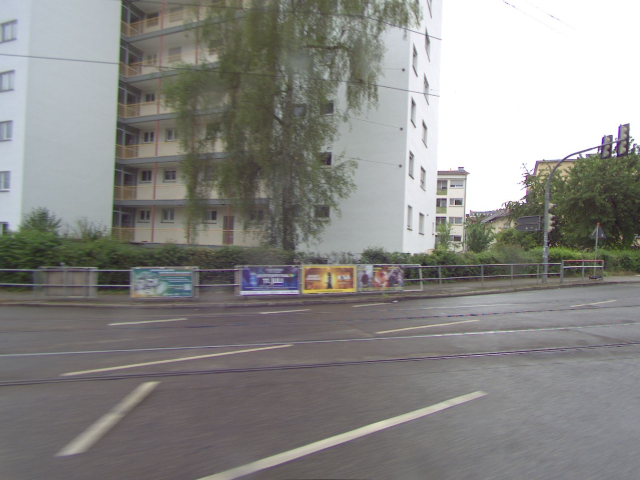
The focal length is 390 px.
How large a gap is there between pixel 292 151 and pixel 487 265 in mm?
11298

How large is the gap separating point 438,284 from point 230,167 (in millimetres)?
9468

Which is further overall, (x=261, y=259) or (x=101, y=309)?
(x=261, y=259)

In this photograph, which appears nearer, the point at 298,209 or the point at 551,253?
the point at 298,209

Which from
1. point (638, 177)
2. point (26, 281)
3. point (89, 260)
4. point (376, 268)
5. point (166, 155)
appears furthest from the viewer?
point (638, 177)

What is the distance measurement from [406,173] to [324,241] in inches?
219

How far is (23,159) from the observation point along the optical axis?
2216 cm

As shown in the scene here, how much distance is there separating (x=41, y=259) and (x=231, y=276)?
24.3 ft

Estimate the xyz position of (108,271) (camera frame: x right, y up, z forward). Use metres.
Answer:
(-7.59, -1.08, 14.34)

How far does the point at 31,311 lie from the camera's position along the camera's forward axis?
372 inches

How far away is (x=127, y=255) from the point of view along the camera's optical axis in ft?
46.0

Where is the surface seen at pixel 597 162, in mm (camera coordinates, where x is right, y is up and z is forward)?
(22802, 6137, 31879)

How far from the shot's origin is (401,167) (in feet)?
65.0

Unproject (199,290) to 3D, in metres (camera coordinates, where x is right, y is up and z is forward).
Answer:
(-4.08, -1.64, 13.39)

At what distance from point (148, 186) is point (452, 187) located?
46.1 meters

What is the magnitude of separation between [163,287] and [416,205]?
15830 millimetres

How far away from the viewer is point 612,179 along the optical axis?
2995 centimetres

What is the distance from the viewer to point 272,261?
12542 millimetres

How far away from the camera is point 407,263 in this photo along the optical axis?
54.1 feet

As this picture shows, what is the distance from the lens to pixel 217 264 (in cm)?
1230

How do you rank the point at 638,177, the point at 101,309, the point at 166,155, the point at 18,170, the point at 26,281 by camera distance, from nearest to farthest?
1. the point at 101,309
2. the point at 26,281
3. the point at 18,170
4. the point at 166,155
5. the point at 638,177

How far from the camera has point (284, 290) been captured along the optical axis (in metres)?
12.7

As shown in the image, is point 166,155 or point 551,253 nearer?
point 551,253
